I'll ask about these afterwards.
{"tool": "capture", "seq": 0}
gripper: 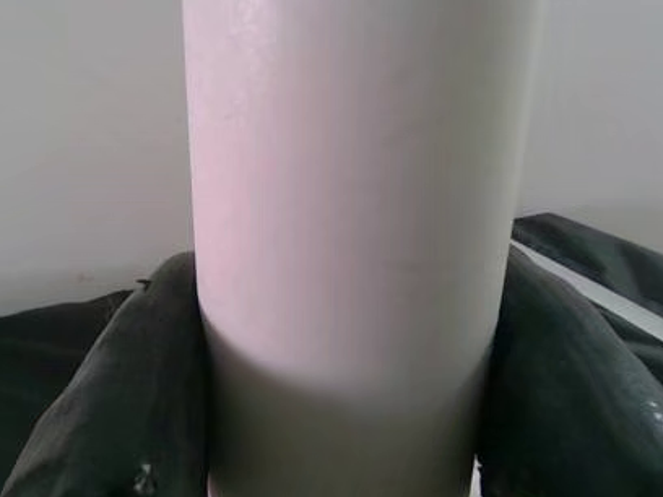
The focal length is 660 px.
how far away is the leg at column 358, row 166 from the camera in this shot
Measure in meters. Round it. roughly 0.06 m
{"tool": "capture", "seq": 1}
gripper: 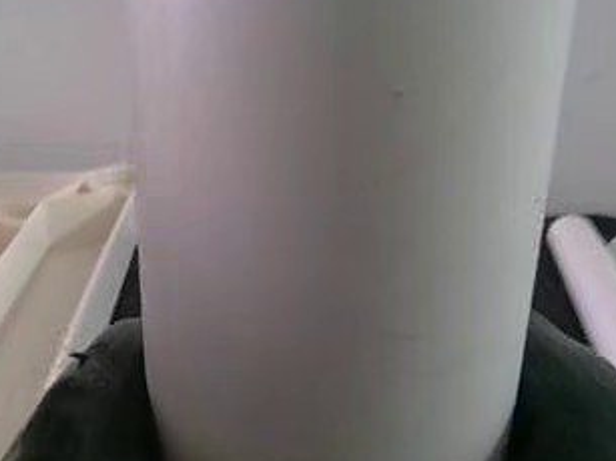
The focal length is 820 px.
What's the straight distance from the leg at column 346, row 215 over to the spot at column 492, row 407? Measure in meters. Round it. roughly 0.02 m
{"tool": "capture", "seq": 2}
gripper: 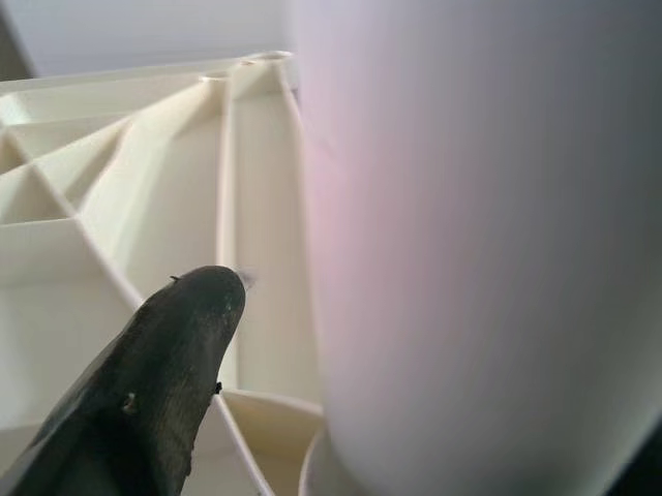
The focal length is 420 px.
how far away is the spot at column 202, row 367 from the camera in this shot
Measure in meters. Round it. roughly 0.08 m
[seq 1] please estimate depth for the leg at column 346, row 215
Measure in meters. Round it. roughly 0.06 m
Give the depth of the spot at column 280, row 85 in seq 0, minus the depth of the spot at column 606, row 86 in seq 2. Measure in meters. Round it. -0.02 m
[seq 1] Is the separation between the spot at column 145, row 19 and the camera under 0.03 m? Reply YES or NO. NO
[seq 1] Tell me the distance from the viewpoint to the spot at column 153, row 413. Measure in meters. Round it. roughly 0.07 m
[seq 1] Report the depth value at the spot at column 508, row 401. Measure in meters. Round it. roughly 0.07 m
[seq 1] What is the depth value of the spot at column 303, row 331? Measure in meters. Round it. roughly 0.06 m
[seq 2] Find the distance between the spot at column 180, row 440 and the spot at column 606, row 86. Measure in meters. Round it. roughly 0.10 m
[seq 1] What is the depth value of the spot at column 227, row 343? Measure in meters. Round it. roughly 0.06 m
